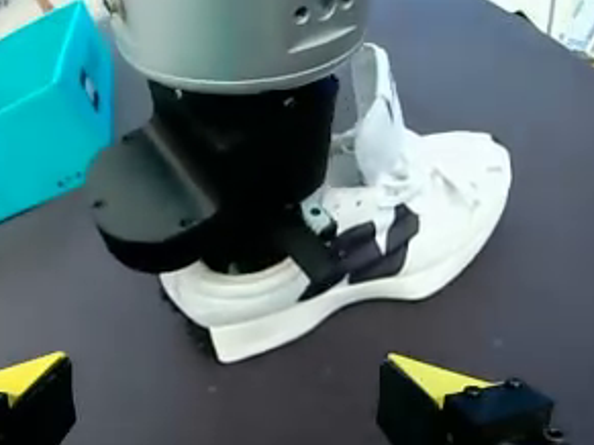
Question: Is it more than 20 cm from the camera to the teal box near <11, 119>? Yes or no?
Answer: yes

Question: the depth at pixel <107, 211>? Reply in plain English.
Answer: The depth is 17 cm.

Question: dist the teal box near <11, 119> to the shoe near <409, 219>? Reply in plain English.
Answer: I get 40 cm.

